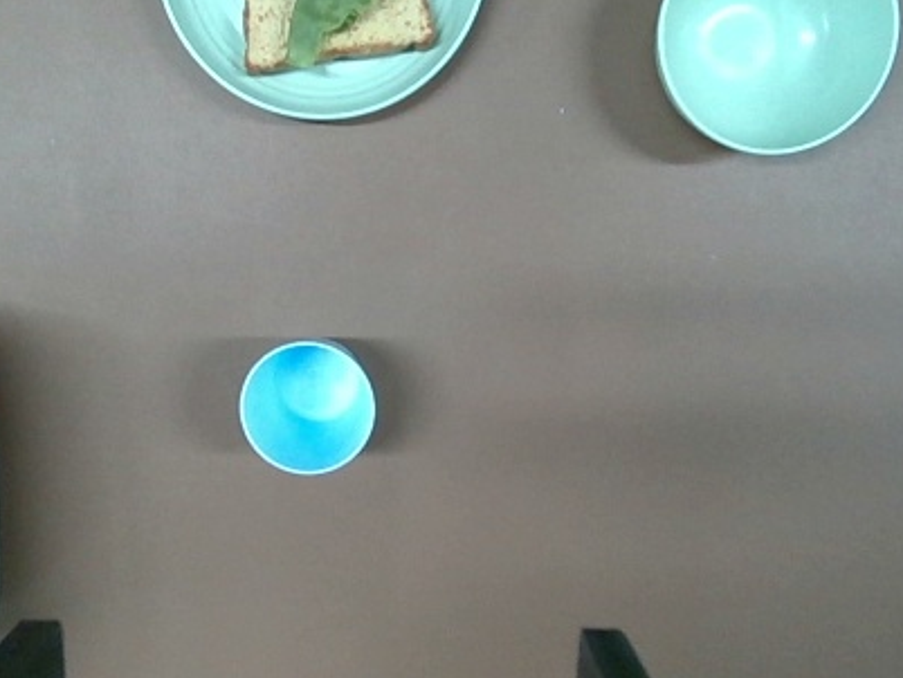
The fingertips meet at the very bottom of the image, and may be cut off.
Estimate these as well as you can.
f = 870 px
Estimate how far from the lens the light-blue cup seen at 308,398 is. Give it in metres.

Approximately 0.575 m.

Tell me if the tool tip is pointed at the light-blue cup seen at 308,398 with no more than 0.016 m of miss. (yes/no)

No.

